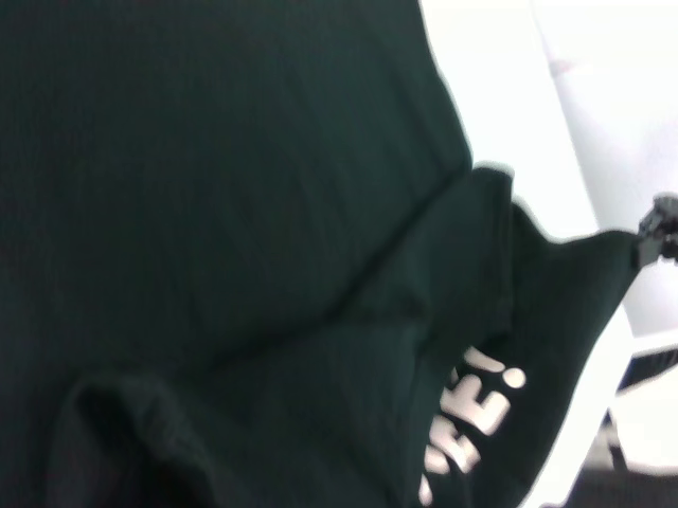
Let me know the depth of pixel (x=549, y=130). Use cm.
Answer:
81.0 cm
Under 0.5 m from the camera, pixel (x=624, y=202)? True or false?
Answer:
False
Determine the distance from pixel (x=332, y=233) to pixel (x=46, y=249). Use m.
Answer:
0.185 m
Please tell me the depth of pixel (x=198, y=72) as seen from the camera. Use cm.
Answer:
34.3 cm
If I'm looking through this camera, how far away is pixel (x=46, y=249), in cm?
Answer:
25.2 cm
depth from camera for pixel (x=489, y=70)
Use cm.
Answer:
70.0 cm
